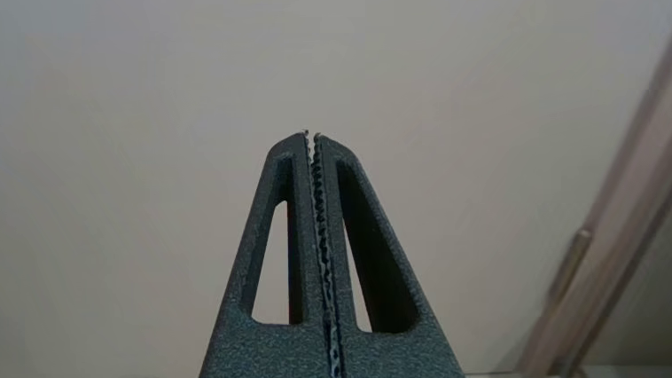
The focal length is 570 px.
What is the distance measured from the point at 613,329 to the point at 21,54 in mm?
877

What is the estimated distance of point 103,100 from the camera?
1.908 ft

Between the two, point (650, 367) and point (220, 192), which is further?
point (650, 367)

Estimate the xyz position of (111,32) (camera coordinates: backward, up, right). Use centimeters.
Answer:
(-53.9, 15.5, -22.3)

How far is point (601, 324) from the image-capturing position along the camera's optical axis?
896 millimetres

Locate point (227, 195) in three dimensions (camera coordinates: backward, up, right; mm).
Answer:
(-682, -8, -133)

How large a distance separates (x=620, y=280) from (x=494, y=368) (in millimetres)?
258

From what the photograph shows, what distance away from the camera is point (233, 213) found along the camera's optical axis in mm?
698

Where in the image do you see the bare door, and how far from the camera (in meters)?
(128, 85), 0.575 meters

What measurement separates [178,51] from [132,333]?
0.458 meters

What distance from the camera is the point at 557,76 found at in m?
0.645

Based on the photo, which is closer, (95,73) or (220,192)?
(95,73)

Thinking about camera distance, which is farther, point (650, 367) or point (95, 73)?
point (650, 367)

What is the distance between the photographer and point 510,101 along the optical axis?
0.657 metres

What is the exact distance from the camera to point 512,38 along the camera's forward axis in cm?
60.9

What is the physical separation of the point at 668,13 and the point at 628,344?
52.8cm

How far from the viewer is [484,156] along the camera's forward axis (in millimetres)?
700

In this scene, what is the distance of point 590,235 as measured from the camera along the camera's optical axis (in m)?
0.794
